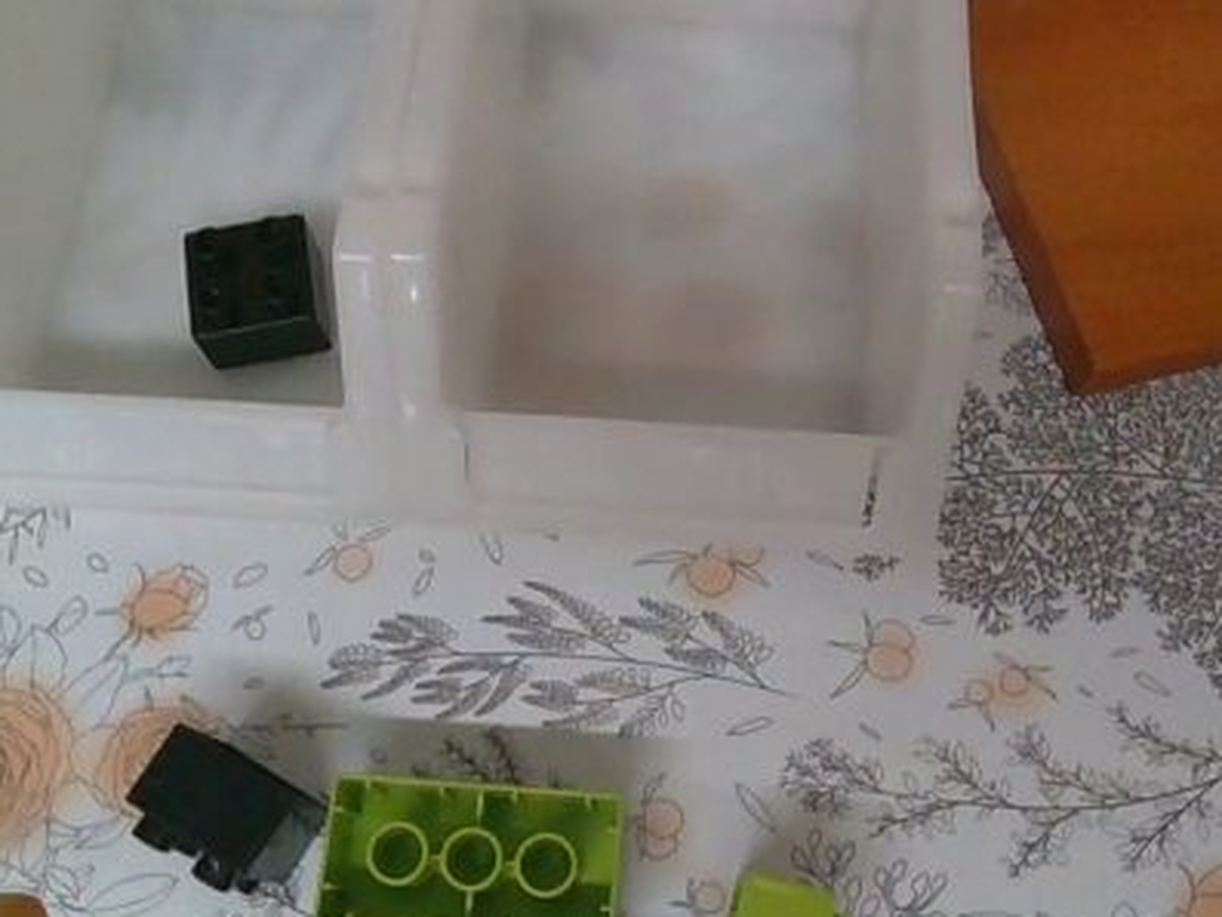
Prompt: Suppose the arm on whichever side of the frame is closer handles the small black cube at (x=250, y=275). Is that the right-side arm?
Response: no

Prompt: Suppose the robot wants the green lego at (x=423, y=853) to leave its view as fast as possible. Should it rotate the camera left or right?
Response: right

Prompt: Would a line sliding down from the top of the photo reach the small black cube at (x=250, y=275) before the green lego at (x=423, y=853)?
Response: yes

